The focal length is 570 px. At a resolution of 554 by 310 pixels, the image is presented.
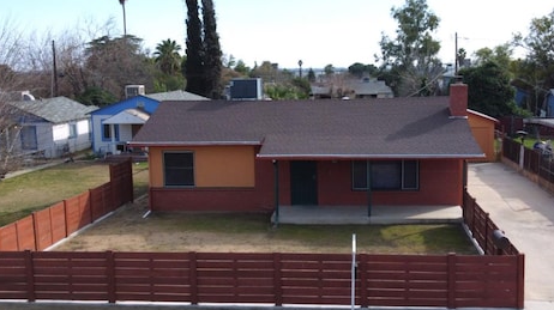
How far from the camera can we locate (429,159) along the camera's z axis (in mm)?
19285

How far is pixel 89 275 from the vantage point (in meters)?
11.9

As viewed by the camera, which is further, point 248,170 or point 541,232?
point 248,170

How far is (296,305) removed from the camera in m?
11.4

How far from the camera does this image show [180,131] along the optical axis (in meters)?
21.2

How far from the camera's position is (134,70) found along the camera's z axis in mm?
66463

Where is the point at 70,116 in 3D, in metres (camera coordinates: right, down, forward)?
(-14.71, -2.74, 41.04)

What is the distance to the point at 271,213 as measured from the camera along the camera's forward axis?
20317 millimetres

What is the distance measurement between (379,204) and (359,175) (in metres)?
1.23

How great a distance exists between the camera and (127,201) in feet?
74.5

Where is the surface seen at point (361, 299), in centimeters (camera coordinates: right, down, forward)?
(166, 285, 1128)

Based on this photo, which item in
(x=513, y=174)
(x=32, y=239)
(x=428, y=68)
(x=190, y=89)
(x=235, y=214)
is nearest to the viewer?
(x=32, y=239)

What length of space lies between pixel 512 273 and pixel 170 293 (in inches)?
264

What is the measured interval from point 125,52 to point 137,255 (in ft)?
196

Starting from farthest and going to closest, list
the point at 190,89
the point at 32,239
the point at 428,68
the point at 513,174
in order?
the point at 428,68 → the point at 190,89 → the point at 513,174 → the point at 32,239

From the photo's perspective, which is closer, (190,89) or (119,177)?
(119,177)

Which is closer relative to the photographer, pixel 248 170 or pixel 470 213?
pixel 470 213

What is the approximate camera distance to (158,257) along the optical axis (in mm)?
11714

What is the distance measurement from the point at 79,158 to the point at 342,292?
30.6m

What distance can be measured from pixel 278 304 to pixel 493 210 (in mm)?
11547

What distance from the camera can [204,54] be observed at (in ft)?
169

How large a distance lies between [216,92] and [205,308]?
138 feet

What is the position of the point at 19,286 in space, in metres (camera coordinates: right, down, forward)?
(-5.36, 2.75, 12.17)
